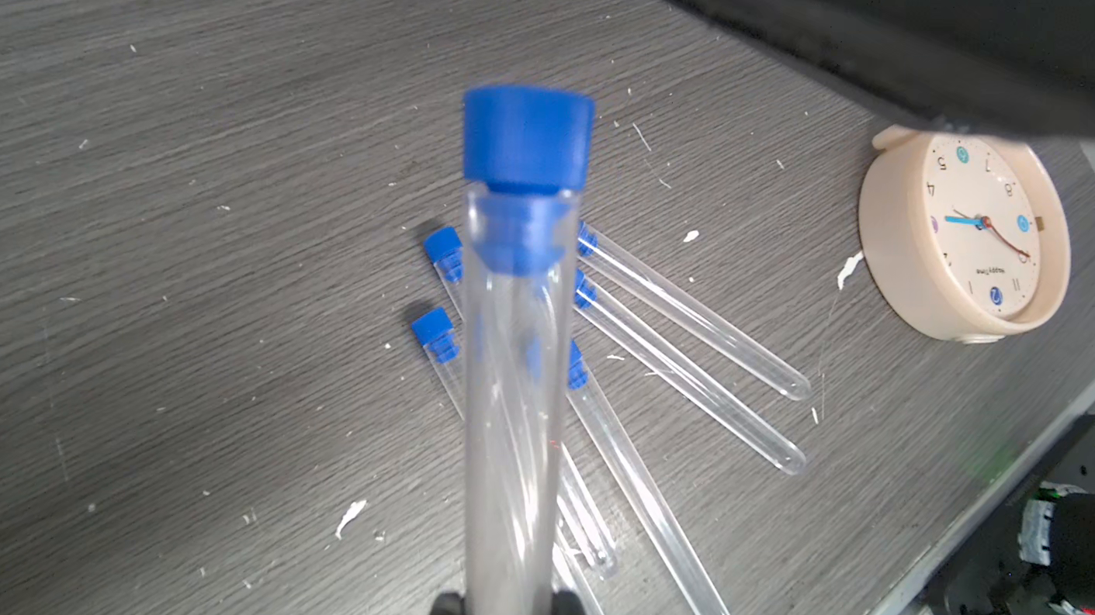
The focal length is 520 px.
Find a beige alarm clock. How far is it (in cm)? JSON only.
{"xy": [961, 219], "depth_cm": 30.1}
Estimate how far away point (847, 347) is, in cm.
29.7
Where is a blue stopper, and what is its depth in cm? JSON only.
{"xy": [434, 326], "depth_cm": 22.0}
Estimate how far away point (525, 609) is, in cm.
8.2
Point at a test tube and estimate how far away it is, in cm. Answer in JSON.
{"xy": [610, 261], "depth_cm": 25.7}
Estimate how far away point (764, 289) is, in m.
0.29
